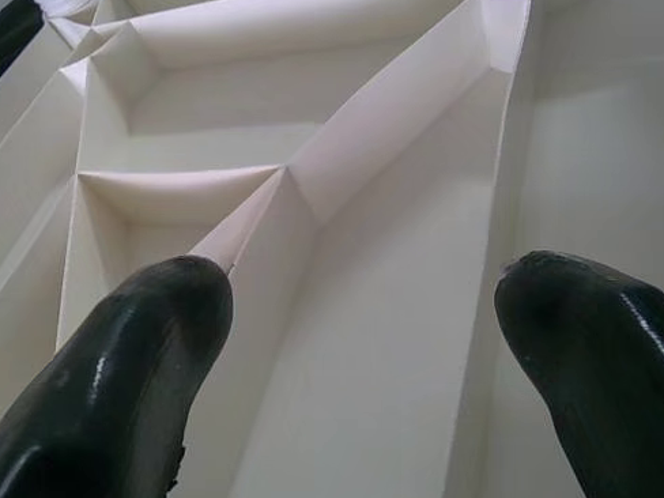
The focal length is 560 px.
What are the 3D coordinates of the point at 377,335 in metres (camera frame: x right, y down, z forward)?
(0.012, 0.023, 0.145)

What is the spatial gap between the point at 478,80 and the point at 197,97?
0.416ft

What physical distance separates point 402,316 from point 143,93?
0.622ft

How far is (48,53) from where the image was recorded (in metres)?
0.278

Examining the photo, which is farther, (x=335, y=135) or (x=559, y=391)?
(x=335, y=135)

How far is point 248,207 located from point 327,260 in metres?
0.030

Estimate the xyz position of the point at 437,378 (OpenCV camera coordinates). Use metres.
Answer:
(0.025, 0.031, 0.130)

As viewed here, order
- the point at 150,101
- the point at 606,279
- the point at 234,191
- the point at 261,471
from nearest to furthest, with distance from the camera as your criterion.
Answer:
the point at 606,279 → the point at 261,471 → the point at 234,191 → the point at 150,101

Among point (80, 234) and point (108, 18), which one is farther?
point (108, 18)

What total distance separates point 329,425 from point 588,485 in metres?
0.069

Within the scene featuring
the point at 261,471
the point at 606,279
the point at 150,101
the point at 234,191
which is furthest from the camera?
the point at 150,101

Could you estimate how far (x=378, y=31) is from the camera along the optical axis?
220 mm

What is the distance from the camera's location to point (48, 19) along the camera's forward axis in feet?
0.969

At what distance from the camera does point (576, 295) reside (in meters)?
0.080

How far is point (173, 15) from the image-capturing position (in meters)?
0.256

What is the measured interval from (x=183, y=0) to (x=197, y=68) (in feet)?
0.196

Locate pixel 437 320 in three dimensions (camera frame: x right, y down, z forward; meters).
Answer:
(0.027, 0.018, 0.141)

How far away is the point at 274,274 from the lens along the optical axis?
0.538 feet

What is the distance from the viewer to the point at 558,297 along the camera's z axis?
3.30 inches

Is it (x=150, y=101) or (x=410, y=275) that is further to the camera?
(x=150, y=101)

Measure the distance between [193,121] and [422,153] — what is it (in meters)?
0.110

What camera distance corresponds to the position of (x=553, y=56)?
0.182 m

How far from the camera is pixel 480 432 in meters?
0.122
